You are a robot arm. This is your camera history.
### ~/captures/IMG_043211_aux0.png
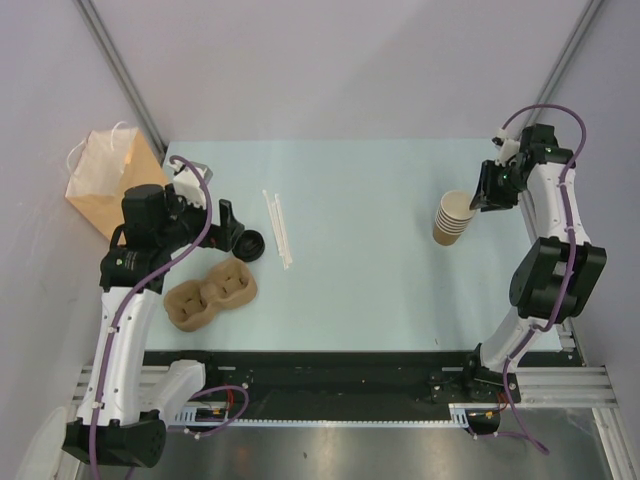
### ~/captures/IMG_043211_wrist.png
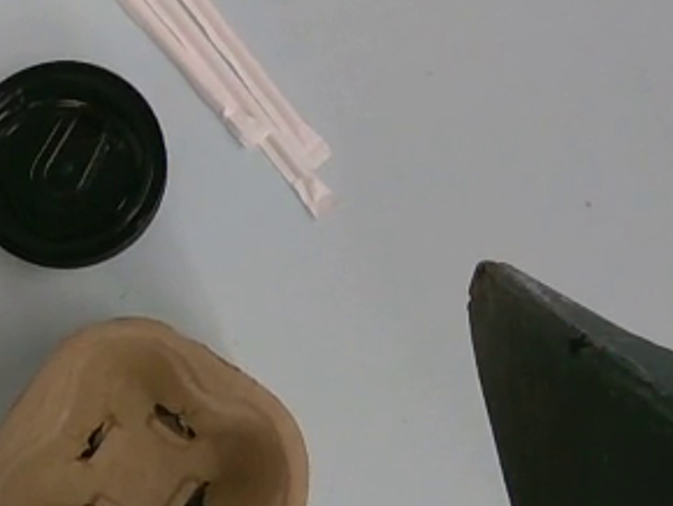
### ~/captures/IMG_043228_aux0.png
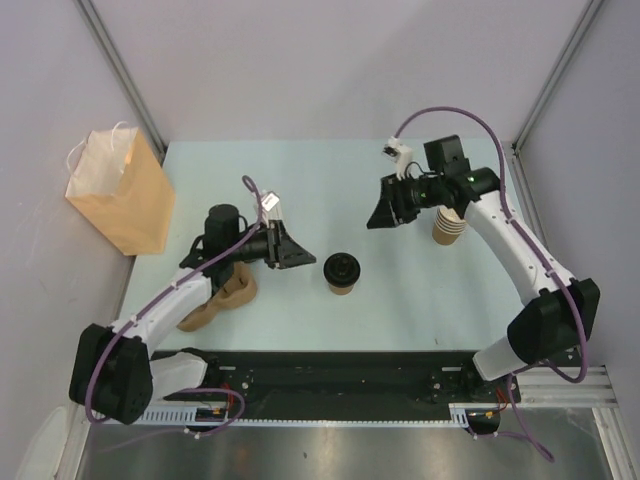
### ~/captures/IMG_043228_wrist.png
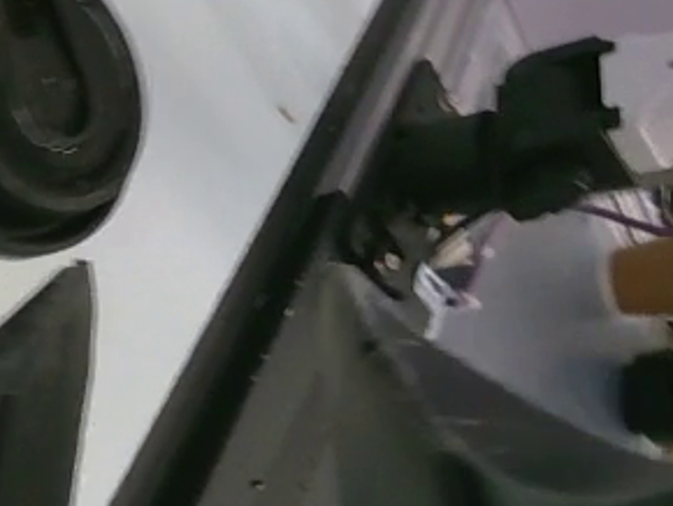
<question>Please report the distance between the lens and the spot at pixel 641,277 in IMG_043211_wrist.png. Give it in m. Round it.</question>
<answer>Maybe 0.47 m.</answer>
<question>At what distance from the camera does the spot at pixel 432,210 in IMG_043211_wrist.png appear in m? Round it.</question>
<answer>That's 0.45 m.</answer>
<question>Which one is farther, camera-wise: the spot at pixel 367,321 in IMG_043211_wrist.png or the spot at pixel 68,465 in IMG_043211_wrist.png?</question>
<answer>I'd go with the spot at pixel 367,321 in IMG_043211_wrist.png.</answer>
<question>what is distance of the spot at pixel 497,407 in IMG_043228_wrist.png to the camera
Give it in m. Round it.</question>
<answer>It's about 0.09 m away.</answer>
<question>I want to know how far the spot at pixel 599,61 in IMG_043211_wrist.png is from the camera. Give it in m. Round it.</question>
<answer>Close to 0.48 m.</answer>
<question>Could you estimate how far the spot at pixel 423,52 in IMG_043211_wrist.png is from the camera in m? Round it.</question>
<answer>Estimated at 0.46 m.</answer>
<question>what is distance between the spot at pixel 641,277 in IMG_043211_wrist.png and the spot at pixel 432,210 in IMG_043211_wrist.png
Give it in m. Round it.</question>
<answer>0.11 m</answer>
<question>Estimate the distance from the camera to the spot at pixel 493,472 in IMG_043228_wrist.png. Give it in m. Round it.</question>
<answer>0.07 m from the camera.</answer>
